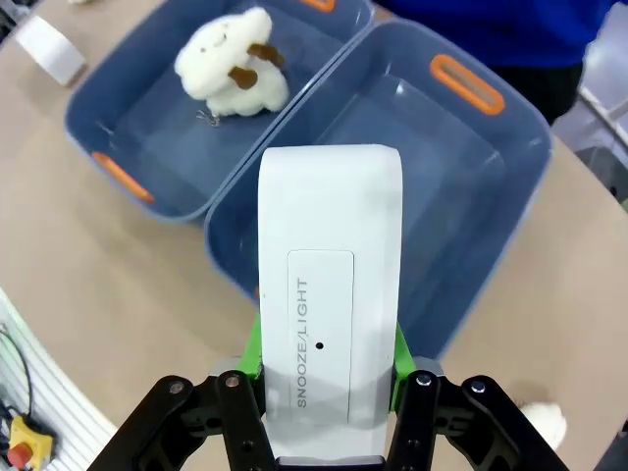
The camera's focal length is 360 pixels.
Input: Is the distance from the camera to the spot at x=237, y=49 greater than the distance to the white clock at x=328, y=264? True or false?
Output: true
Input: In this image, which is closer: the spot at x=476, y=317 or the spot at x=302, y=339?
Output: the spot at x=302, y=339
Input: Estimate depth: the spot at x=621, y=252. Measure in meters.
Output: 0.346 m
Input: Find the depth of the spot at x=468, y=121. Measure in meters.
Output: 0.343 m
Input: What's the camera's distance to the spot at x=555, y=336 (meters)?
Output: 0.333 m
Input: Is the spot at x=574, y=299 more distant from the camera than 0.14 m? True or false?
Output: true
